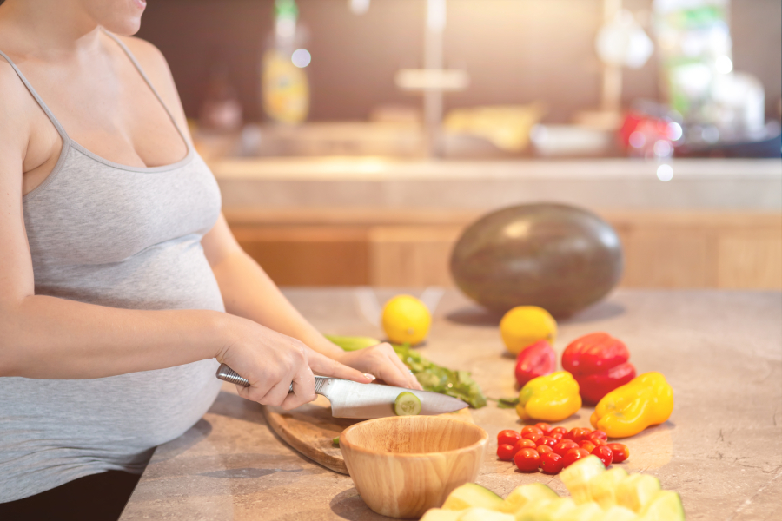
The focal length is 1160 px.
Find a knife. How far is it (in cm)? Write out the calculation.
Pixel: (361, 397)
Edges: (217, 376), (467, 405)
Size in the image = √((467 − 217)² + (405 − 376)²) = 252 px
Physical size ≈ 30.2 cm
Distance = focal length × physical size ÷ size in the image = 1160 × 30.2 ÷ 252 = 139.0 cm
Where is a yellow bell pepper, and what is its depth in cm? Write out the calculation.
Pixel: (634, 406)
Edges: (593, 425), (671, 388)
Size in the image = √((671 − 593)² + (425 − 388)²) = 86 px
Physical size ≈ 10.8 cm
Distance = focal length × physical size ÷ size in the image = 1160 × 10.8 ÷ 86 = 145.7 cm
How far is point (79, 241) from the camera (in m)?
1.352
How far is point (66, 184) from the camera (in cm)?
133.1
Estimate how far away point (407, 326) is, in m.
1.808
